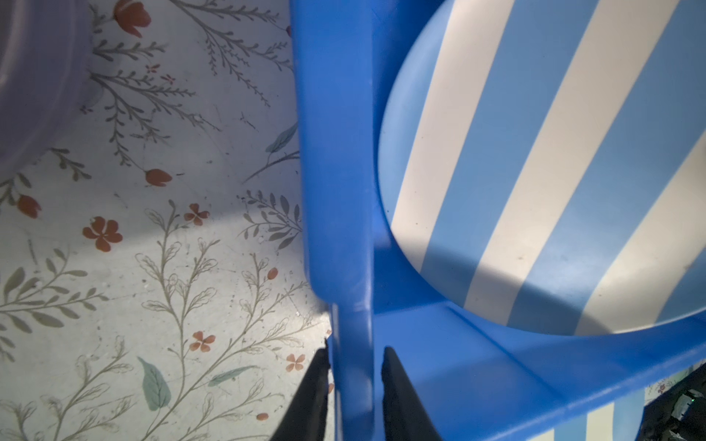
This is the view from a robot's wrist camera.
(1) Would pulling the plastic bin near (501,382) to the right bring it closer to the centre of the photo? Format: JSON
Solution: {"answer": "no"}
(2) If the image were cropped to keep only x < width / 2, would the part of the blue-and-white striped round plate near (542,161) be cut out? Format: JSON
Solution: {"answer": "yes"}
